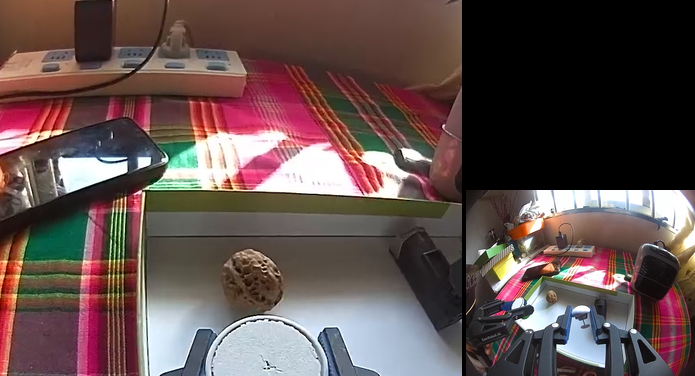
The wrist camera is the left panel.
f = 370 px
Question: Camera-to-walnut near (251,276) range? I need it in mm.
Answer: 167 mm.

Question: Which one is more in the foreground, the black clip-like block near (433,276) or the phone near (48,176)?
Answer: The black clip-like block.

Question: In this picture, how far from the camera is the grey-white lid near (264,374)? I need it in mm.
Answer: 89 mm.

